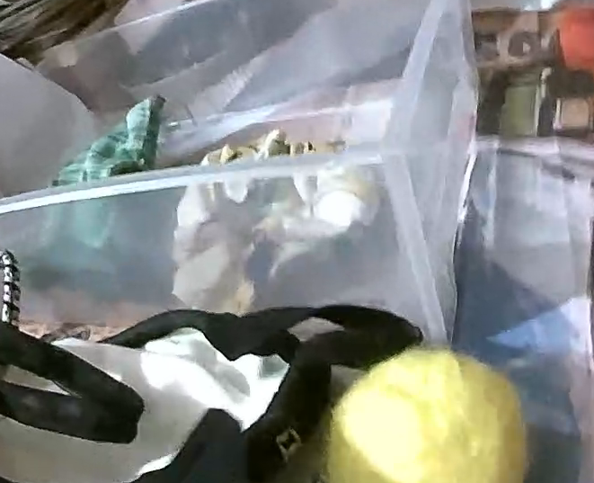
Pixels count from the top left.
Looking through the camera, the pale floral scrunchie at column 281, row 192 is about 14 cm away.
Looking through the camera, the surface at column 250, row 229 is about 15 cm away.
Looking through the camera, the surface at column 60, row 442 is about 14 cm away.
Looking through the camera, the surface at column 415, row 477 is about 10 cm away.
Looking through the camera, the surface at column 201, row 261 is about 17 cm away.
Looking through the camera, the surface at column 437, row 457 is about 10 cm away.
